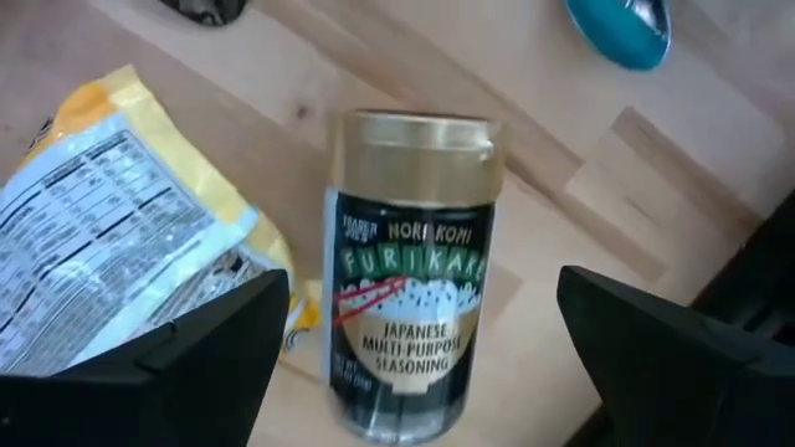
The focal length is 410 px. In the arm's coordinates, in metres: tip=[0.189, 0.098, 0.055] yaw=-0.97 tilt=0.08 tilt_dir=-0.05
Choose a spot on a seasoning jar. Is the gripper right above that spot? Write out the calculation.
Seasoning jar: pixel (410, 298)
Spot straight below the gripper: (428, 271)
Gap right in the picture ≈ -0.005 m
Gap up in the picture ≈ -0.009 m
Picture right, in the arm's axes = (cos(yaw), sin(yaw)) = (cos(-0.97), sin(-0.97)) = (0.565, -0.825)
Picture up, in the arm's axes = (-sin(yaw), cos(yaw)) = (0.825, 0.565)
Move = gap right * picture right + gap up * picture up = -0.005 * (0.565, -0.825) + (-0.009) * (0.825, 0.565) = (-0.010, -0.001) m
Target = tip + move = (0.189, 0.098) + (-0.010, -0.001) = (0.179, 0.097) m
Length of the move = sqrt((-0.010)^2 + (-0.001)^2) = 0.010 m
Lined up (within 0.02 m)? 0.010 < 0.02, so yes
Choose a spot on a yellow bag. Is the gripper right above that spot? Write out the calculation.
Yellow bag: pixel (123, 260)
Spot straight below the gripper: (428, 271)
Gap right in the picture ≈ -0.102 m
Gap up in the picture ≈ -0.003 m
Picture right, in the arm's axes = (cos(yaw), sin(yaw)) = (cos(-0.97), sin(-0.97)) = (0.565, -0.825)
Picture up, in the arm's axes = (-sin(yaw), cos(yaw)) = (0.825, 0.565)
Move = gap right * picture right + gap up * picture up = -0.102 * (0.565, -0.825) + (-0.003) * (0.825, 0.565) = (-0.060, 0.082) m
Target = tip + move = (0.189, 0.098) + (-0.060, 0.082) = (0.129, 0.180) m
Length of the move = sqrt((-0.060)^2 + 0.082^2) = 0.102 m
Lined up (within 0.02 m)? 0.102 >= 0.02, so no
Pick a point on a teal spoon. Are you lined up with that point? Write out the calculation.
Teal spoon: pixel (622, 30)
Spot straight below the gripper: (428, 271)
Gap right in the picture ≈ 0.071 m
Gap up in the picture ≈ 0.073 m
Picture right, in the arm's axes = (cos(yaw), sin(yaw)) = (cos(-0.97), sin(-0.97)) = (0.565, -0.825)
Picture up, in the arm's axes = (-sin(yaw), cos(yaw)) = (0.825, 0.565)
Move = gap right * picture right + gap up * picture up = 0.071 * (0.565, -0.825) + 0.073 * (0.825, 0.565) = (0.100, -0.017) m
Target = tip + move = (0.189, 0.098) + (0.100, -0.017) = (0.289, 0.081) m
Length of the move = sqrt(0.100^2 + (-0.017)^2) = 0.101 m
Lined up (within 0.02 m)? 0.101 >= 0.02, so no
